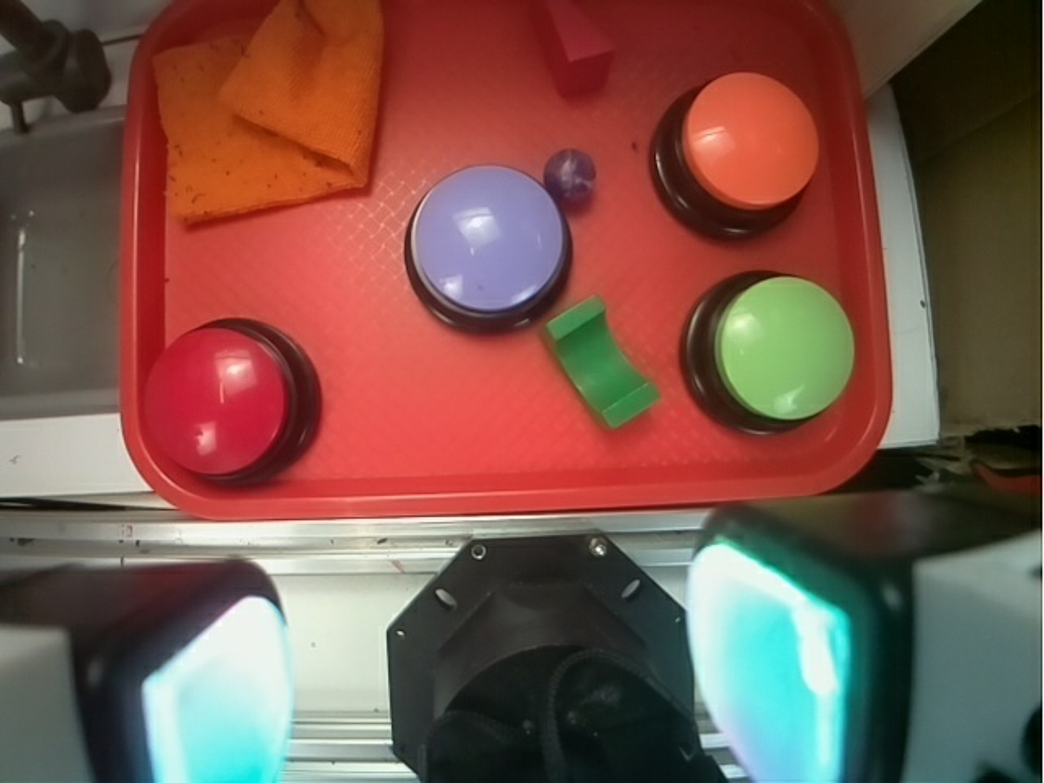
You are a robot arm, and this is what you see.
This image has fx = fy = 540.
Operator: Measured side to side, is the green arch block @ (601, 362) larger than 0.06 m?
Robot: no
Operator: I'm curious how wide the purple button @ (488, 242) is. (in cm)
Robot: about 7.8 cm
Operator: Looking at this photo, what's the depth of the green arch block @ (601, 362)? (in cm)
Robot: about 28.1 cm
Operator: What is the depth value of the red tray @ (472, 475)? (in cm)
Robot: about 28.5 cm
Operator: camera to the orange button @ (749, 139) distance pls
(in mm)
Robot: about 260 mm
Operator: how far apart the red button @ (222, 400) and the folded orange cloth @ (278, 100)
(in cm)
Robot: about 16.1 cm
